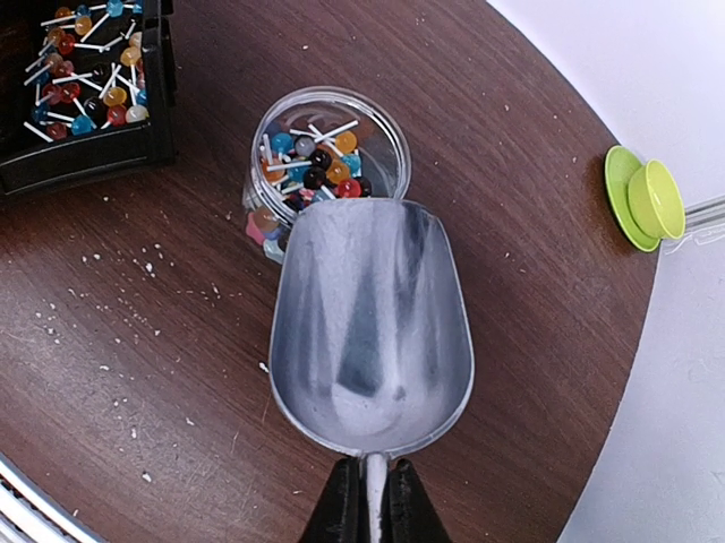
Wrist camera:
[request] Straight-line distance, the spot at (80,336) to the spot at (432,61) (inches)? Just the number.
[reply] 15.6
[request] Straight-line distance, the spot at (426,273) to the spot at (677,360) (inches)? Just the number.
[reply] 19.7
[request] Straight-line distance, the spot at (526,62) to the spot at (580,189) (inches)? Just the number.
[reply] 7.1
